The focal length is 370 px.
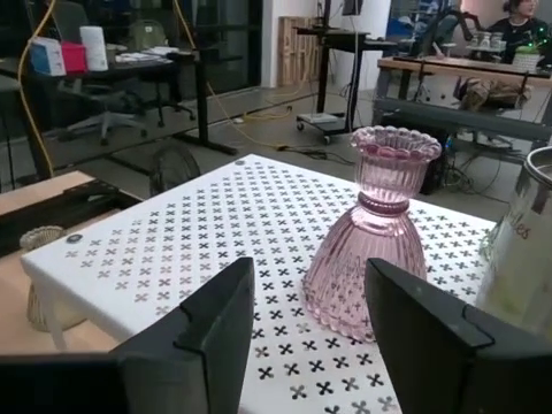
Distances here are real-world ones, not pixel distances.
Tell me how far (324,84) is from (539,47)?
1843 millimetres

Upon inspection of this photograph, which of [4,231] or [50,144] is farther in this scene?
[50,144]

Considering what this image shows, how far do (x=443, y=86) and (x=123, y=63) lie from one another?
2538 mm

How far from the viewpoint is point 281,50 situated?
4.843m

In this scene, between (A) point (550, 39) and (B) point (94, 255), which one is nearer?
(B) point (94, 255)

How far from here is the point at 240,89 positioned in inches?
192.15

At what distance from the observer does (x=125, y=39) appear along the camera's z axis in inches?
129.28

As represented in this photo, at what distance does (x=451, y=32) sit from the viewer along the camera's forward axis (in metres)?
2.941

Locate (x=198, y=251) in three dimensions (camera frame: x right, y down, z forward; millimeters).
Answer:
(-50, 28, 240)

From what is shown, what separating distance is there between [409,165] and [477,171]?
10.379 ft

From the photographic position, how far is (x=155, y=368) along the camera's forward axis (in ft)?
0.132

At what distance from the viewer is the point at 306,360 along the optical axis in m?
0.171

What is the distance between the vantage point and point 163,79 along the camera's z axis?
3662mm

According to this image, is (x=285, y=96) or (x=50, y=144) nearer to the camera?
(x=50, y=144)

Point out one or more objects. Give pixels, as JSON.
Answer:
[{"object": "ribbed pink glass candle holder", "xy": [372, 230]}]

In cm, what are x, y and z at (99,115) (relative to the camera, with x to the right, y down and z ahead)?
(-161.8, -83.8, 342.7)

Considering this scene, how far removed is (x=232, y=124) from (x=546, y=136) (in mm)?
2682

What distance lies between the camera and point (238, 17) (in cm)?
444.8
